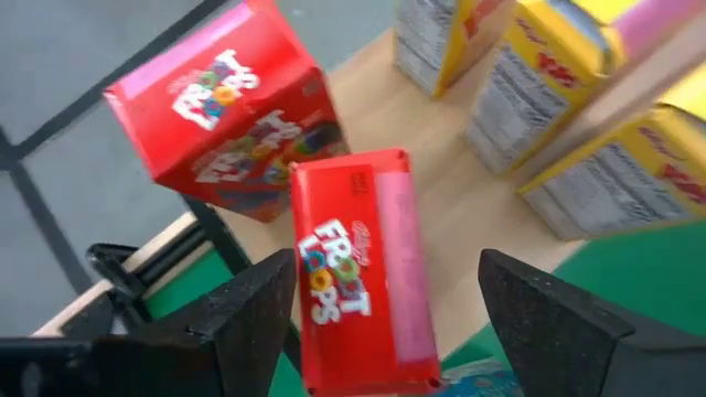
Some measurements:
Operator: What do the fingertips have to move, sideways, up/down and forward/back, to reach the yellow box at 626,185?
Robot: right 95mm, up 14mm and forward 36mm
